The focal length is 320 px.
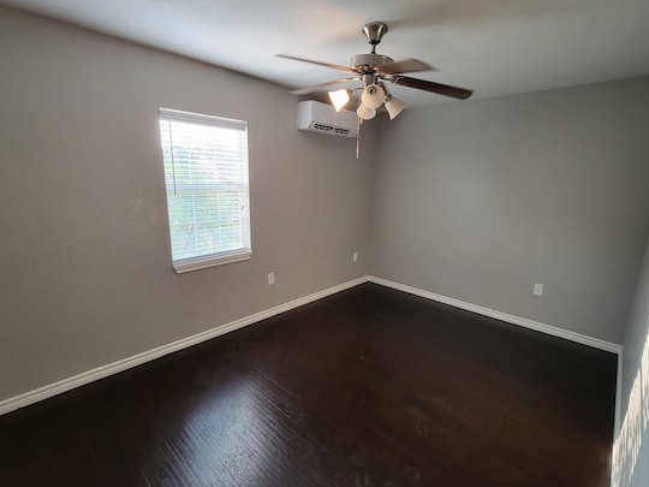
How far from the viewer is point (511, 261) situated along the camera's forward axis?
327 cm

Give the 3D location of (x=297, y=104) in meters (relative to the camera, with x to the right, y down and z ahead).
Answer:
(-0.27, -1.41, 3.23)

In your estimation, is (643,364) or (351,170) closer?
(643,364)

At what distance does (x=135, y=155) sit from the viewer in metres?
2.33

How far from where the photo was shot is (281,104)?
3110 mm

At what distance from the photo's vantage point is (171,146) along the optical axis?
2.51 meters

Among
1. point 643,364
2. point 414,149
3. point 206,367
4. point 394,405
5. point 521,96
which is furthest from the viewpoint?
point 414,149

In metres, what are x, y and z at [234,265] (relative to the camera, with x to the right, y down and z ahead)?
(-0.85, 0.21, 3.05)

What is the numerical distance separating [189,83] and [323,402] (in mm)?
2573

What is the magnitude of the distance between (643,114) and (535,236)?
1.24 m

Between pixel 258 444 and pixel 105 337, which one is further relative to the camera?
pixel 105 337

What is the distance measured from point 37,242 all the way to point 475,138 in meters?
3.83

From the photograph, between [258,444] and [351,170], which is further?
[351,170]

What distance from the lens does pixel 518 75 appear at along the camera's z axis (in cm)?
249

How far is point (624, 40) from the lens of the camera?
1825mm

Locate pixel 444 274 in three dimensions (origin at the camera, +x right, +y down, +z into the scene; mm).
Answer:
(1470, 383, 3796)

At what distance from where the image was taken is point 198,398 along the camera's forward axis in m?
2.17

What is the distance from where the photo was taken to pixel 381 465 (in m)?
1.67

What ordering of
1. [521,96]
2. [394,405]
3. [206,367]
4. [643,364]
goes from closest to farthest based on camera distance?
[643,364]
[394,405]
[206,367]
[521,96]

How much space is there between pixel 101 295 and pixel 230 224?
1.12 meters

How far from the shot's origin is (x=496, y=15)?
1616mm

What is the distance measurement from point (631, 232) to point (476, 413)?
208cm

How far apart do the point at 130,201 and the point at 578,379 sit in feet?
12.0
